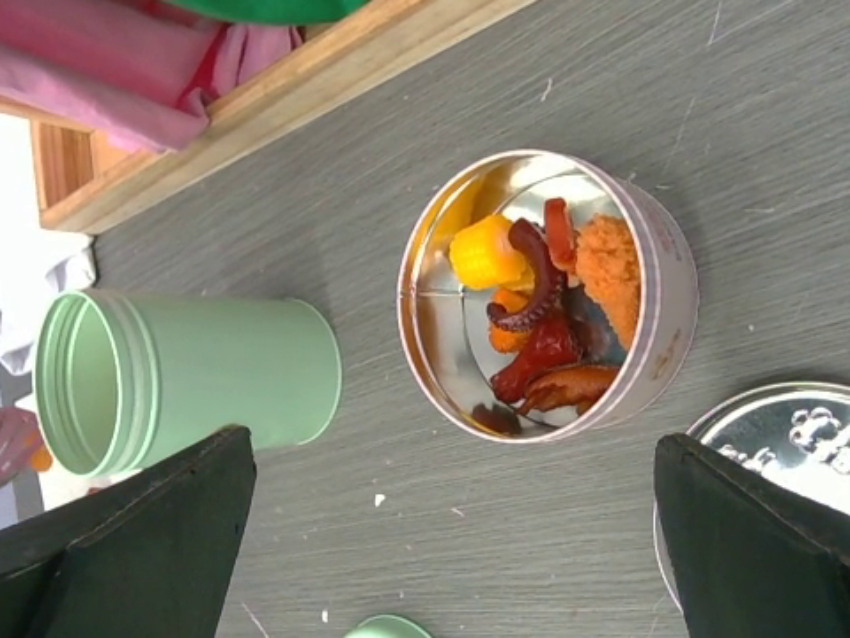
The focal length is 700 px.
Packing a shelf left to right in the order shown in the photo, does the silver lid at column 843, row 447 go in before or after the food at column 606, row 248?
[a] before
[b] after
b
If the image were rotated a full 360 degrees, which side would the food at column 606, row 248 be on, right or left?
[a] right
[b] left
a
